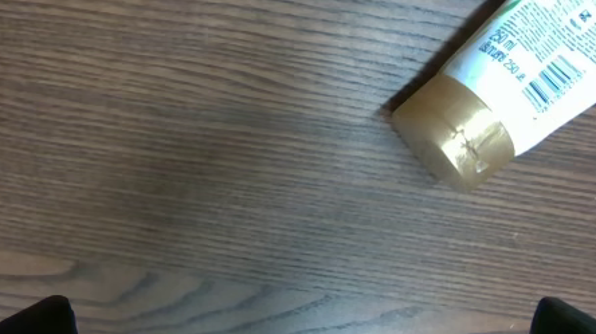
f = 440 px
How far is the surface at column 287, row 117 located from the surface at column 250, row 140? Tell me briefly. About 22 millimetres, straight-line.
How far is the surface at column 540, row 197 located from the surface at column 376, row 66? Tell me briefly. About 107 millimetres, straight-line.
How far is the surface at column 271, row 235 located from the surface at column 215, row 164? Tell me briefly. About 47 millimetres, straight-line.
